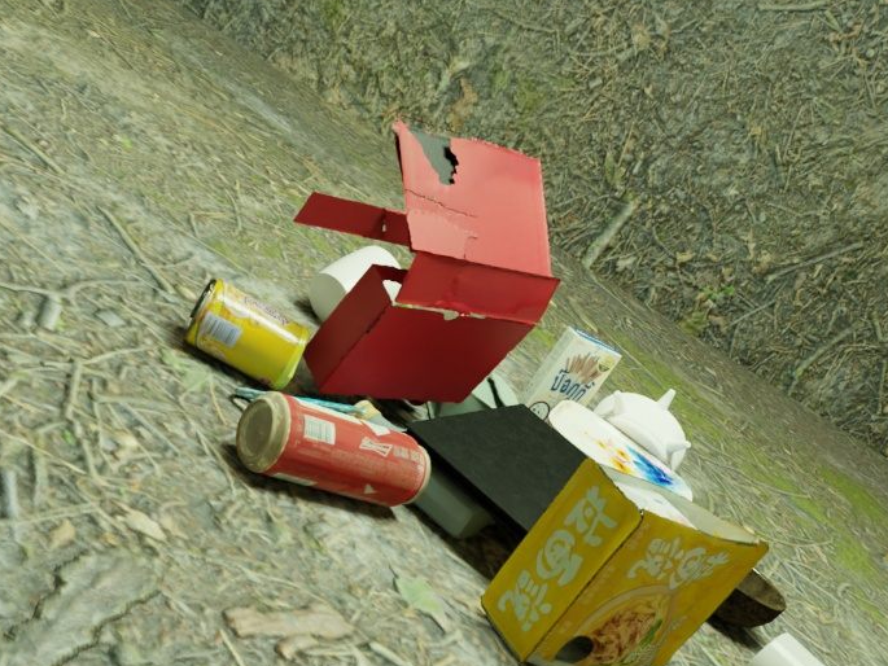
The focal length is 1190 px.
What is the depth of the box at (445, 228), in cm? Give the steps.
Edges: (400, 122), (403, 400)
Physical size ≈ 27.0 cm
Apparent size = √((403 − 400)² + (400 − 122)²) = 278 px
Distance = focal length × physical size / apparent size = 1190 × 27.0 / 278 = 115.6 cm
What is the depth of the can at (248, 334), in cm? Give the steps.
Edges: (194, 306), (298, 364)
Physical size ≈ 11.1 cm
Apparent size = √((298 − 194)² + (364 − 306)²) = 119 px
Distance = focal length × physical size / apparent size = 1190 × 11.1 / 119 = 111.0 cm
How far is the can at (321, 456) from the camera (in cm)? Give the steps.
Edges: (238, 424), (430, 475)
Physical size ≈ 16.6 cm
Apparent size = √((430 − 238)² + (475 − 424)²) = 199 px
Distance = focal length × physical size / apparent size = 1190 × 16.6 / 199 = 99.3 cm
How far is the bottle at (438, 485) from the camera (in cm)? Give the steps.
Edges: (349, 412), (479, 532)
Physical size ≈ 16.5 cm
Apparent size = √((479 − 349)² + (532 − 412)²) = 177 px
Distance = focal length × physical size / apparent size = 1190 × 16.5 / 177 = 110.9 cm
